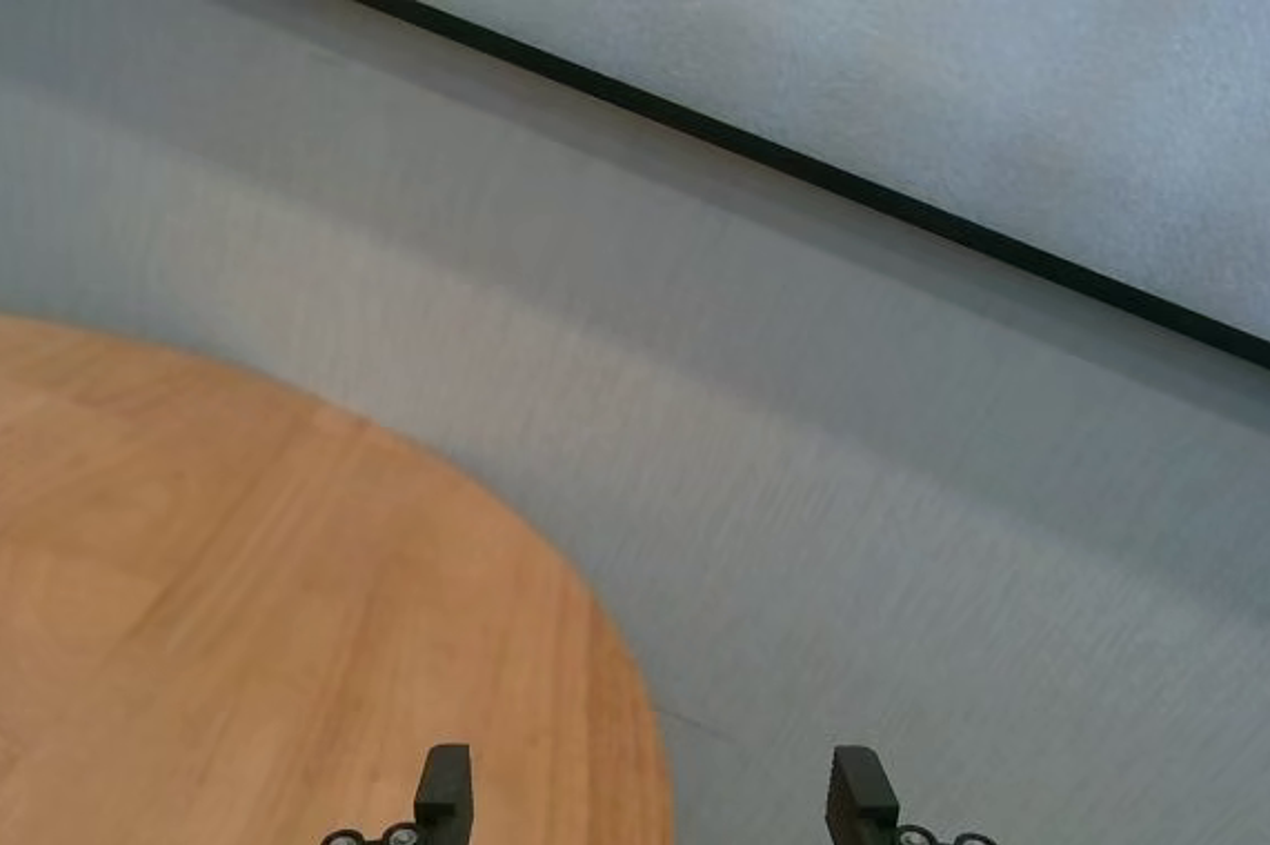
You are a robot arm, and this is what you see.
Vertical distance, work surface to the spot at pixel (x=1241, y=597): 117 mm
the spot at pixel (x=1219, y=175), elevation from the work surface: 300 mm
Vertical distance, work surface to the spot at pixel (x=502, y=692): 0 mm
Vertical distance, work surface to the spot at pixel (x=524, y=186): 176 mm
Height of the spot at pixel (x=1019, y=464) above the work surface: 138 mm
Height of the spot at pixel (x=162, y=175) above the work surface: 101 mm
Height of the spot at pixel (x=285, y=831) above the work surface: 0 mm
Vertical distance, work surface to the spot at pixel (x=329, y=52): 206 mm
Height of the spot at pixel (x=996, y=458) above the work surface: 136 mm
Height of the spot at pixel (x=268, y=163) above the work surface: 133 mm
